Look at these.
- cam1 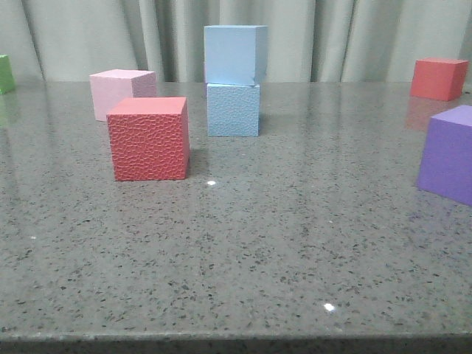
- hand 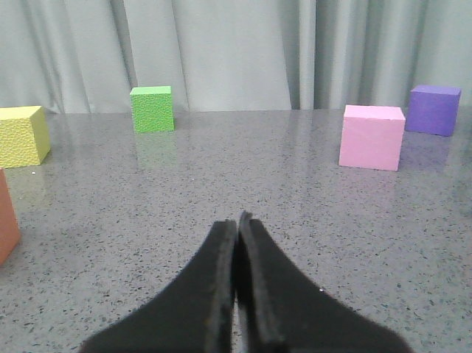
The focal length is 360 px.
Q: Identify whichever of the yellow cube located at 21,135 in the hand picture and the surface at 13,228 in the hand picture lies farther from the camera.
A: yellow cube located at 21,135 in the hand picture
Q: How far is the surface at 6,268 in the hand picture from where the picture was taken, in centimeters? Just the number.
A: 26.0
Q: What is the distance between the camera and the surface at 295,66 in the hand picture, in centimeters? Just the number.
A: 68.7
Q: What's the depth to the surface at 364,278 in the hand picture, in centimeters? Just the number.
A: 24.3
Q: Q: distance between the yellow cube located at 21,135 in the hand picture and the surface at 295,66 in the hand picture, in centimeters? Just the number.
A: 47.2
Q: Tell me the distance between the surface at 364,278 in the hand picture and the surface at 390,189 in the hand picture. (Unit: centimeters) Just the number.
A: 14.8
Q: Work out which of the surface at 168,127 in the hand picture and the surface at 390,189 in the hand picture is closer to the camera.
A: surface at 390,189 in the hand picture
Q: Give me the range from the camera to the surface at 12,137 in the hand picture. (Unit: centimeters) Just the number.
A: 42.5
